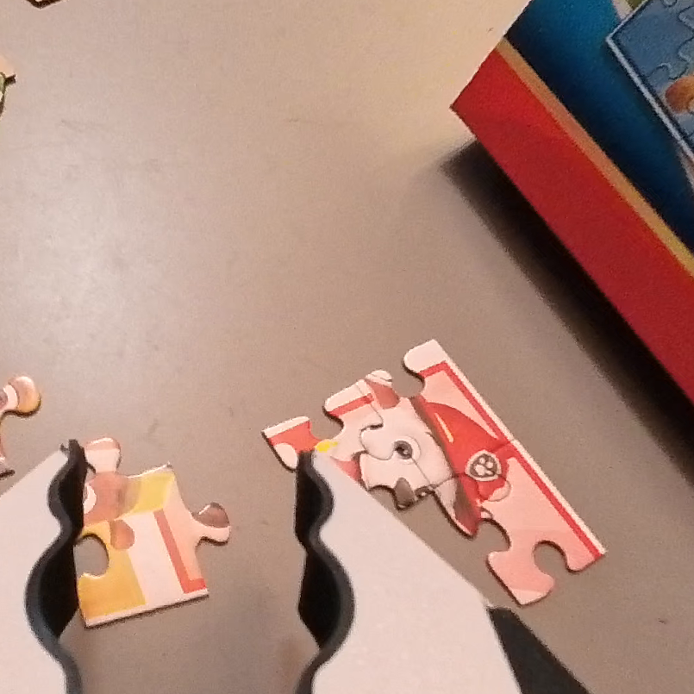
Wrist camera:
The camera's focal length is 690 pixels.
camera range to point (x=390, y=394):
0.219 meters.
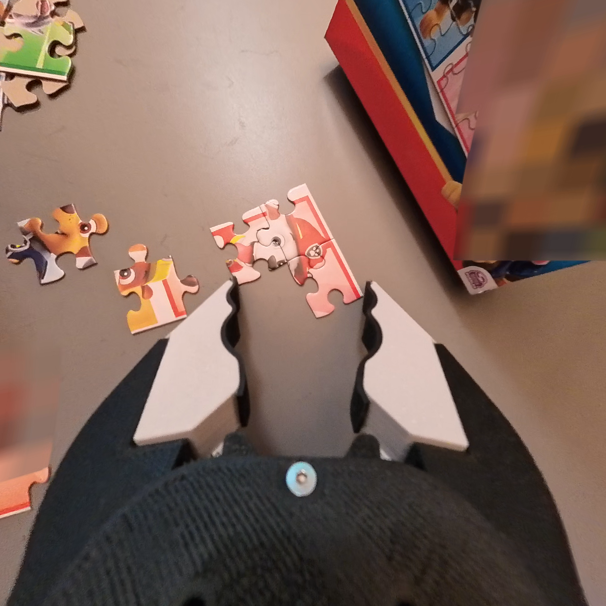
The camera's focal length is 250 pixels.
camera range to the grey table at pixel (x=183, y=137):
0.159 meters.
